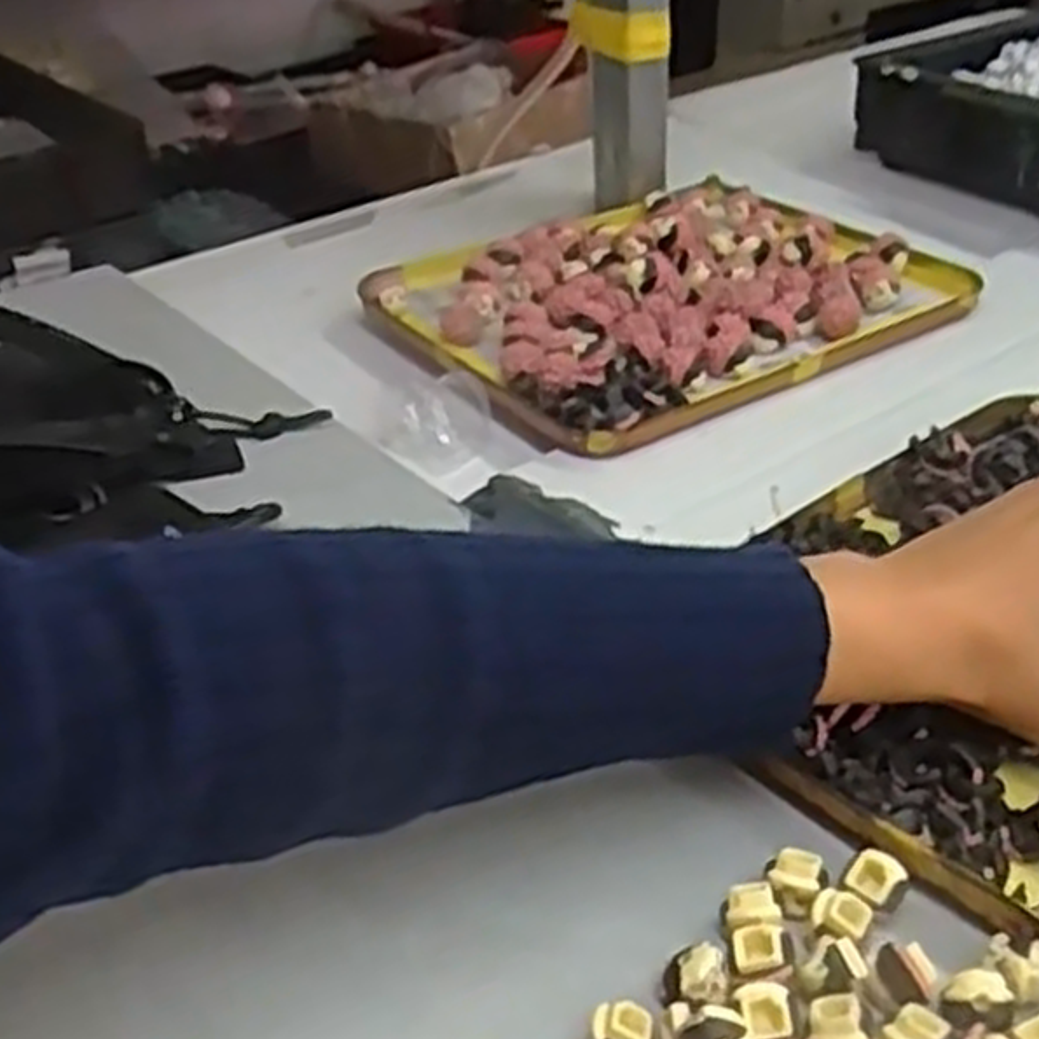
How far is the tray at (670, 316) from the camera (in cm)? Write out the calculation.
Edge pixels: (360, 301), (980, 278)
Actual size ≈ 29.8 cm
Apparent size = √((980 − 360)² + (301 − 278)²) = 620 px
Focal length ≈ 1290 px
Depth = focal length × actual size ÷ apparent size = 1290 × 29.8 ÷ 620 = 62.0 cm
